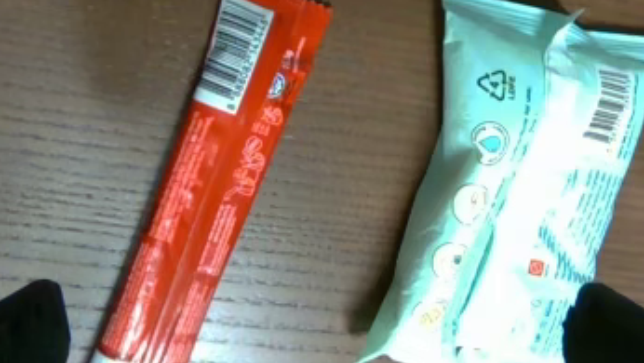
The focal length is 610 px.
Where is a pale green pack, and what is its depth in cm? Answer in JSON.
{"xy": [550, 82], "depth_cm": 18.2}
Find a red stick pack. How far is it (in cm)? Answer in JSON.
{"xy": [272, 21], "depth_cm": 18.0}
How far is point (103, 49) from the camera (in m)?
0.177
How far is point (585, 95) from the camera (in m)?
0.188
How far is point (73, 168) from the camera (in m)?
0.181
